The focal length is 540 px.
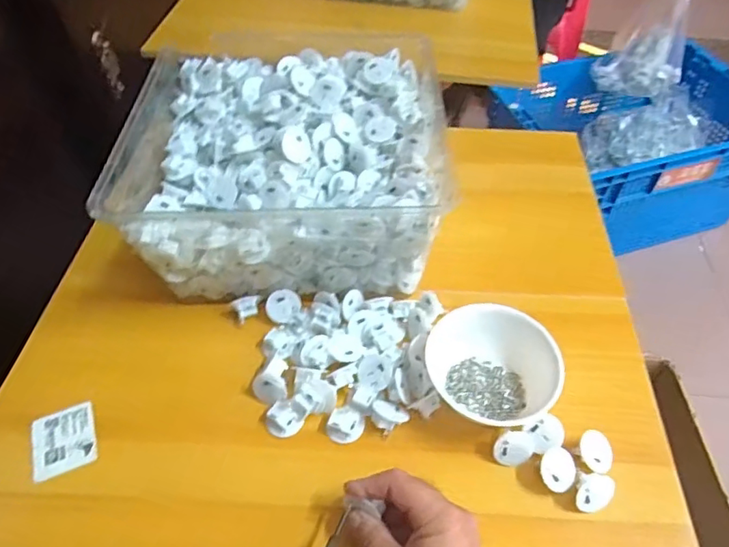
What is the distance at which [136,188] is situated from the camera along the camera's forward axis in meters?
0.54

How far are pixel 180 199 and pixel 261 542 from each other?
1.079 ft

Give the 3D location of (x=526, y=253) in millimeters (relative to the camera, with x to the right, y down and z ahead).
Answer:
(178, -22, 584)

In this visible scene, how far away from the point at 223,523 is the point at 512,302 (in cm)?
33.0

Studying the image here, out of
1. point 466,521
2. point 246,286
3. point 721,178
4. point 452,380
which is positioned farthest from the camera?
point 721,178

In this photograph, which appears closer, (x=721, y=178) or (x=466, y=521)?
(x=466, y=521)

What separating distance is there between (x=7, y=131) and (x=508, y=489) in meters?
0.63

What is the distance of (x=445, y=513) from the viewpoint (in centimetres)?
36.3

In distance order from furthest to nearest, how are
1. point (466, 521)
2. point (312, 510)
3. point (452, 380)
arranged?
1. point (452, 380)
2. point (312, 510)
3. point (466, 521)

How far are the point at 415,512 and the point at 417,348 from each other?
0.16 metres

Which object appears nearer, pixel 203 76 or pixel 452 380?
pixel 452 380

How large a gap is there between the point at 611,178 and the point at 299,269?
694mm

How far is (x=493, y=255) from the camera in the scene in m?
0.59

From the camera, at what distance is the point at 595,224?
613mm

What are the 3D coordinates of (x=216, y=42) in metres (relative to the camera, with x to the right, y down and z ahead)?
(-0.239, -0.374, 0.886)

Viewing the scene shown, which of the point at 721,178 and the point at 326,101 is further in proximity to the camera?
the point at 721,178

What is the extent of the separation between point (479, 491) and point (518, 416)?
7.1cm

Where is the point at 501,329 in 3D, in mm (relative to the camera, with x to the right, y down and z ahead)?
(128, 53, 498)

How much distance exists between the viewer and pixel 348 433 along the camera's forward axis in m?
0.47

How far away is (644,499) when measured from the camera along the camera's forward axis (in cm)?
43.9

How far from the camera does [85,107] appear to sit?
704 millimetres

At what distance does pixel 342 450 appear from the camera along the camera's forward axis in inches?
18.20

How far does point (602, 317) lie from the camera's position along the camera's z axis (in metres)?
0.53
